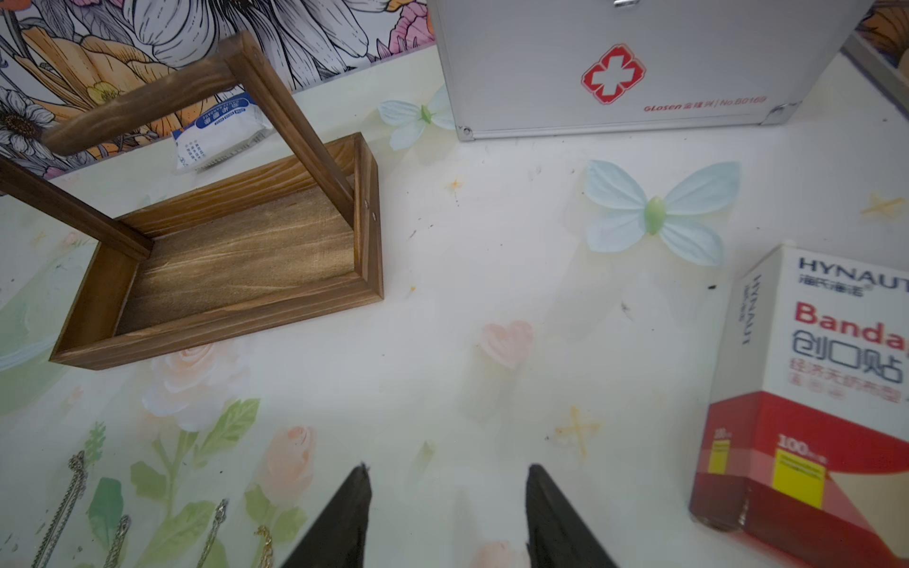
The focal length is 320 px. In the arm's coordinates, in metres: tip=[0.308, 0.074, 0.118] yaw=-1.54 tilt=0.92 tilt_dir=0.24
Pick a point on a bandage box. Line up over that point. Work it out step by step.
Bandage box: at (811, 394)
Going straight down, the gripper lands at: (495, 467)
Error right in the picture ≈ 0.144 m
Error up in the picture ≈ 0.031 m
Picture right, in the arm's axes = (cos(yaw), sin(yaw)) = (cos(-1.54), sin(-1.54)) = (0.031, -1.000)
Picture up, in the arm's axes = (-sin(yaw), cos(yaw)) = (1.000, 0.031)
Move = error right · picture right + error up · picture up = 0.144 · (0.031, -1.000) + 0.031 · (1.000, 0.031) = (0.035, -0.143) m
New position = tip + move = (0.308, 0.074) + (0.035, -0.143) = (0.343, -0.069) m
Length of the move = √(0.035² + (-0.143)²) = 0.147 m
Lined up already (within 0.02 m)? 0.147 ≥ 0.02, so no
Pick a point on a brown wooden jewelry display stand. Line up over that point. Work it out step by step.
Brown wooden jewelry display stand: at (236, 256)
Going straight down, the gripper lands at: (495, 467)
Error right in the picture ≈ -0.252 m
Error up in the picture ≈ 0.175 m
Picture right, in the arm's axes = (cos(yaw), sin(yaw)) = (cos(-1.54), sin(-1.54)) = (0.031, -1.000)
Picture up, in the arm's axes = (-sin(yaw), cos(yaw)) = (1.000, 0.031)
Move = error right · picture right + error up · picture up = -0.252 · (0.031, -1.000) + 0.175 · (1.000, 0.031) = (0.167, 0.257) m
New position = tip + move = (0.308, 0.074) + (0.167, 0.257) = (0.475, 0.331) m
Length of the move = √(0.167² + 0.257²) = 0.306 m
Lined up already (within 0.02 m)? 0.306 ≥ 0.02, so no
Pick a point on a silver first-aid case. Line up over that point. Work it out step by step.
Silver first-aid case: at (614, 63)
Going straight down, the gripper lands at: (495, 467)
Error right in the picture ≈ 0.105 m
Error up in the picture ≈ 0.244 m
Picture right, in the arm's axes = (cos(yaw), sin(yaw)) = (cos(-1.54), sin(-1.54)) = (0.031, -1.000)
Picture up, in the arm's axes = (-sin(yaw), cos(yaw)) = (1.000, 0.031)
Move = error right · picture right + error up · picture up = 0.105 · (0.031, -1.000) + 0.244 · (1.000, 0.031) = (0.247, -0.097) m
New position = tip + move = (0.308, 0.074) + (0.247, -0.097) = (0.555, -0.023) m
Length of the move = √(0.247² + (-0.097)²) = 0.265 m
Lined up already (within 0.02 m)? 0.265 ≥ 0.02, so no
